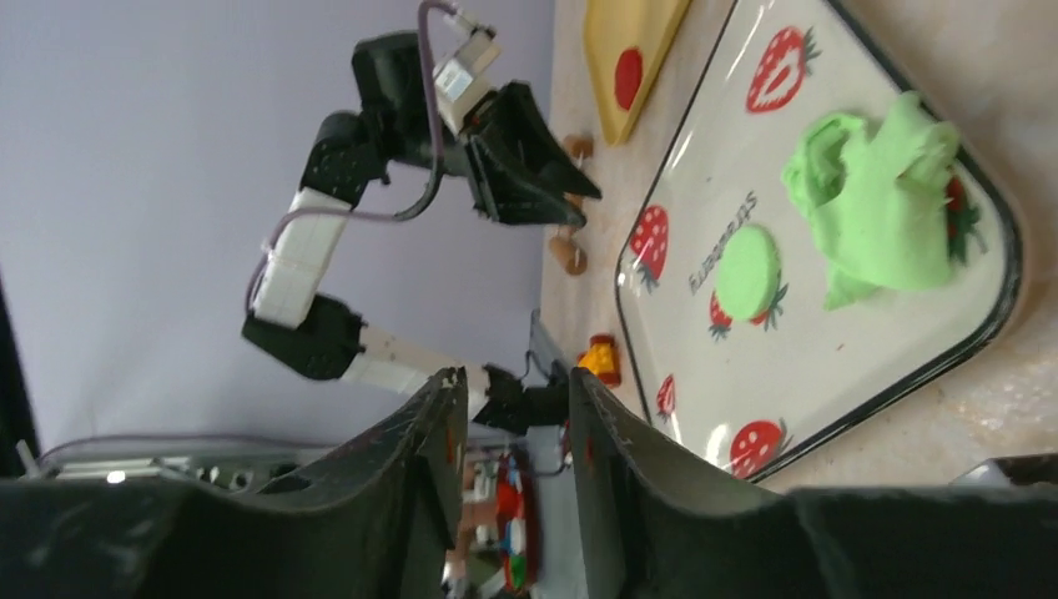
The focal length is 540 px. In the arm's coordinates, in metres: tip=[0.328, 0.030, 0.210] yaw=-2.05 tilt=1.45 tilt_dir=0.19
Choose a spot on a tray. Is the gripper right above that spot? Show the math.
Tray: pixel (755, 387)
Going straight down, the gripper lands: right of the picture
Error right in the picture ≈ -0.180 m
Error up in the picture ≈ -0.031 m
Picture right, in the arm's axes = (cos(yaw), sin(yaw)) = (cos(-2.05), sin(-2.05)) = (-0.461, -0.887)
Picture up, in the arm's axes = (-sin(yaw), cos(yaw)) = (0.887, -0.461)
Move = error right × picture right + error up × picture up = -0.180 × (-0.461, -0.887) + (-0.031) × (0.887, -0.461) = (0.055, 0.174) m
Target = tip + move = (0.328, 0.030) + (0.055, 0.174) = (0.383, 0.204) m
Distance to move = √(0.055² + 0.174²) = 0.182 m
Lined up (within 0.02 m)? 0.182 ≥ 0.02, so no
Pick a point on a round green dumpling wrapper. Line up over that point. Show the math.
Round green dumpling wrapper: pixel (751, 265)
Going straight down, the gripper lands: right of the picture
Error right in the picture ≈ -0.173 m
Error up in the picture ≈ 0.050 m
Picture right, in the arm's axes = (cos(yaw), sin(yaw)) = (cos(-2.05), sin(-2.05)) = (-0.461, -0.887)
Picture up, in the arm's axes = (-sin(yaw), cos(yaw)) = (0.887, -0.461)
Move = error right × picture right + error up × picture up = -0.173 × (-0.461, -0.887) + 0.050 × (0.887, -0.461) = (0.124, 0.130) m
Target = tip + move = (0.328, 0.030) + (0.124, 0.130) = (0.452, 0.160) m
Distance to move = √(0.124² + 0.130²) = 0.180 m
Already lined up (within 0.02 m)? 0.180 ≥ 0.02, so no
